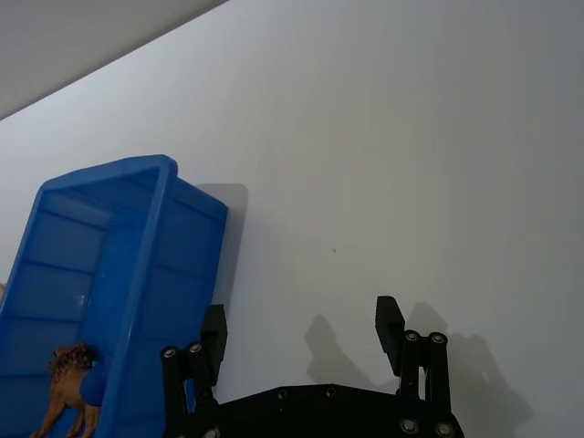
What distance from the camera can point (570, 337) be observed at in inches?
6.62

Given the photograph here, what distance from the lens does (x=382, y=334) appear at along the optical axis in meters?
0.161

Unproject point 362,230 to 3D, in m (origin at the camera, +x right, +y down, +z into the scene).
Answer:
(0.049, 0.007, 0.241)

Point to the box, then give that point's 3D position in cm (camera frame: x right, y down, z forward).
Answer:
(119,265), at (-16.8, 4.5, 35.5)

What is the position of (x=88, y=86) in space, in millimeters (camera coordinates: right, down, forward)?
(-290, -192, 514)

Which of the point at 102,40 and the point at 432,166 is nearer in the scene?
the point at 432,166

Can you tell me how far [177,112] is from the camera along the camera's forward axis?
0.394 metres

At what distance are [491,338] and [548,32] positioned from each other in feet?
0.609

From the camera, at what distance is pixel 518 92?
0.215 metres

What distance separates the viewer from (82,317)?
1.151 feet

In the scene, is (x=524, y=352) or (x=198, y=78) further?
(x=198, y=78)

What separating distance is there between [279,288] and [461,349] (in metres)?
0.122

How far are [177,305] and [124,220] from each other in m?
0.162

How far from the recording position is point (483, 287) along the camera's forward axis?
0.193 metres

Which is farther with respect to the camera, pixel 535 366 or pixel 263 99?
pixel 263 99

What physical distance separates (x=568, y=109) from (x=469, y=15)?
100 mm

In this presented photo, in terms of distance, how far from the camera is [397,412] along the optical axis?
4.14 inches

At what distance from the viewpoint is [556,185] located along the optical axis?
0.622ft
